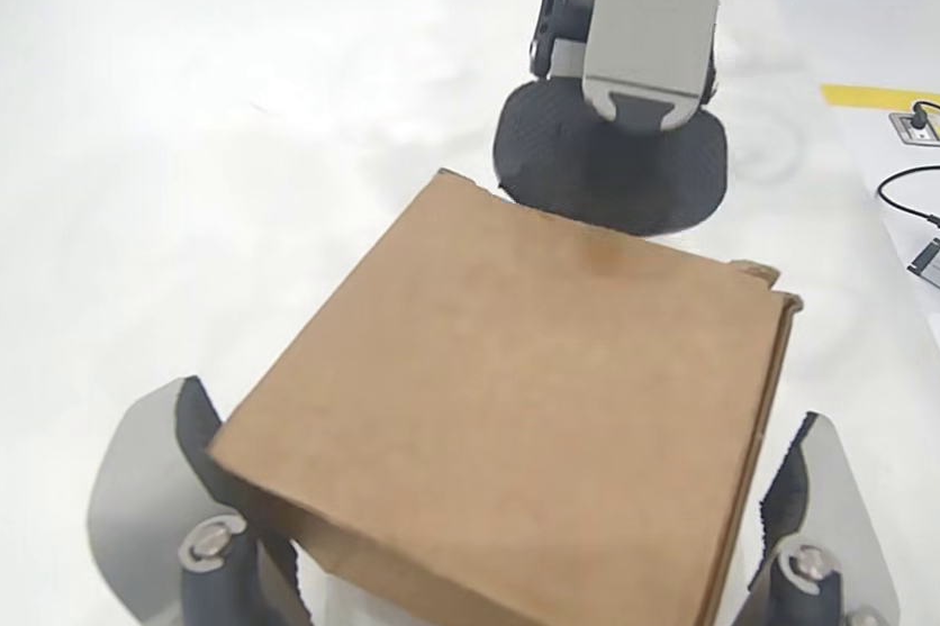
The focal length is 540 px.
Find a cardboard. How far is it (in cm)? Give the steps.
Location: (513, 431)
Opposite edges: (280, 358), (741, 506)
Size in pixels = √((741 − 280)² + (506 − 358)²) = 484 px
True size ≈ 8.6 cm
Depth = focal length × true size / size in pixels = 540 × 8.6 / 484 = 9.6 cm
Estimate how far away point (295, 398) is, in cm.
9.6
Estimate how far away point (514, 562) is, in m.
0.081
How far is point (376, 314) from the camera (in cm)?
10.8
